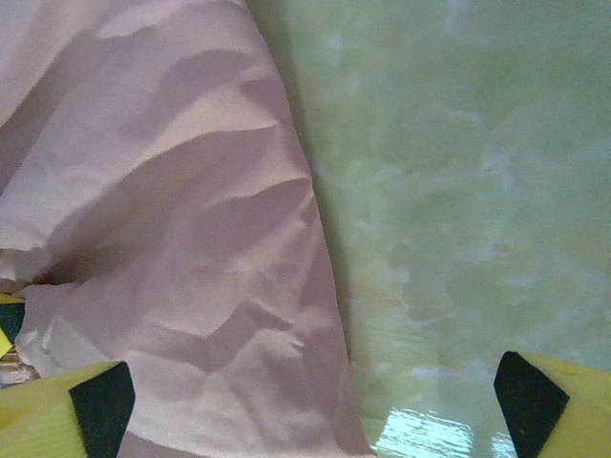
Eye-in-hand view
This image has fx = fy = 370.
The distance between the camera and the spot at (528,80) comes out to 15.7 centimetres.
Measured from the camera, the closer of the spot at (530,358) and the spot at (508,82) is the spot at (530,358).
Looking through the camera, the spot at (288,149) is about 17.0 centimetres away.
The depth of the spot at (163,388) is 14.9 centimetres.
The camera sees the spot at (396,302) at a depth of 17.9 centimetres.
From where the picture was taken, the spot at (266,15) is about 19.5 centimetres away.
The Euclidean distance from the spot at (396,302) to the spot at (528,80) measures 11.4 centimetres.
